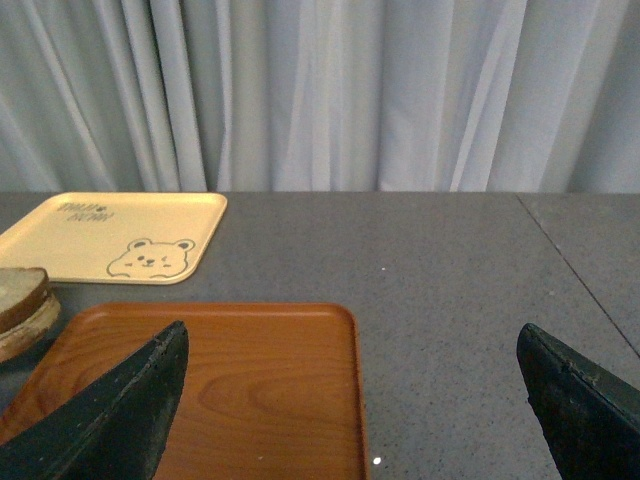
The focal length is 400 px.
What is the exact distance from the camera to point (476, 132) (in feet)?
1.981

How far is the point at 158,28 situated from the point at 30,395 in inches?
18.86

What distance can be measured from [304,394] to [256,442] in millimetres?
58

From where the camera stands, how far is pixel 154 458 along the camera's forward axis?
84mm

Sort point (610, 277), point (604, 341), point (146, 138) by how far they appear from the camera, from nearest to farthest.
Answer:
1. point (604, 341)
2. point (610, 277)
3. point (146, 138)

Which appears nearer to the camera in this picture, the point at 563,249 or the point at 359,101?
the point at 563,249

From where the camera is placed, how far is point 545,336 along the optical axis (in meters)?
0.091

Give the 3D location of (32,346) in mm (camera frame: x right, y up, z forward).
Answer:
(-300, -106, 411)

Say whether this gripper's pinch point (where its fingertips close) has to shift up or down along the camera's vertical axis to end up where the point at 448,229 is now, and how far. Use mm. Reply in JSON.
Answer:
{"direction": "up", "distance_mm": 45}

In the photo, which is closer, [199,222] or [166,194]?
[199,222]

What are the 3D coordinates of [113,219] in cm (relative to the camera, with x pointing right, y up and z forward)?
(-32.8, 4.0, 62.9)

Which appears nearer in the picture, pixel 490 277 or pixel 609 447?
pixel 609 447

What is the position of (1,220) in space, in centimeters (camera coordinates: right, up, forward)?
(-51.1, 3.9, 63.2)

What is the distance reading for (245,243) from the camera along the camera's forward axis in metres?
0.567

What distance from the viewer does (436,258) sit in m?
0.530

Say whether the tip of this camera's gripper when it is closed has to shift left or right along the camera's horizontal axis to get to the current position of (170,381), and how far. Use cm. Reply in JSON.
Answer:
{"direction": "left", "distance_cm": 4.1}

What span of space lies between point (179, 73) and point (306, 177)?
24.8 cm

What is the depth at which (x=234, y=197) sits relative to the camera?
68.5 cm

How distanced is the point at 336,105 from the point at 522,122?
0.283m

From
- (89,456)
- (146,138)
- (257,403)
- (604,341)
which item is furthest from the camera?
(146,138)

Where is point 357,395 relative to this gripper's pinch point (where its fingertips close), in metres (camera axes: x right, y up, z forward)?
(0.025, -0.112, 0.254)

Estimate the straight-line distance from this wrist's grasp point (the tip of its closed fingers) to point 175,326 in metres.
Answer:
0.043

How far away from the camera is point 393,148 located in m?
0.629

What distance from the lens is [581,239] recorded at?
0.564 m

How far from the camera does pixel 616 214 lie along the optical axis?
622 millimetres

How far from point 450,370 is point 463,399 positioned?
3.2 cm

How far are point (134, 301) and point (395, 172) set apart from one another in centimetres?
43.3
